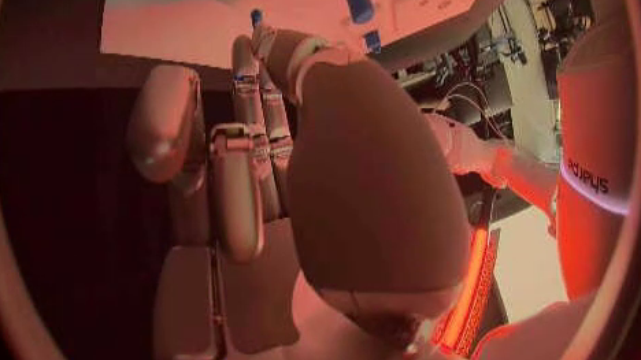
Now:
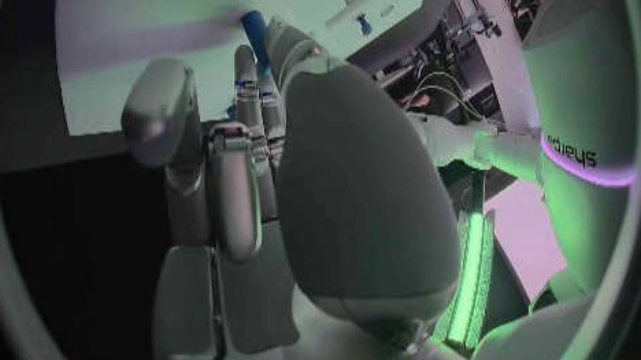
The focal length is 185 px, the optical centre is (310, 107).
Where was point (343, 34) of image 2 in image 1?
[402, 15]
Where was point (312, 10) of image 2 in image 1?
out of view
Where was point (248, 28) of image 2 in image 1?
out of view
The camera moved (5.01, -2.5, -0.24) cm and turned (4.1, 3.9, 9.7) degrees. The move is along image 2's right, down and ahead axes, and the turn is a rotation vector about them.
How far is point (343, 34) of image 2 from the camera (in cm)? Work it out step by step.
Same point in image 1: (402, 15)
Lens distortion: too large to triangulate
Depth by eye ≈ 24.6 cm
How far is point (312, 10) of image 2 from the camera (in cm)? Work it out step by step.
Same point in image 1: out of view, so can't triangulate
Depth by eye ≈ 17.2 cm
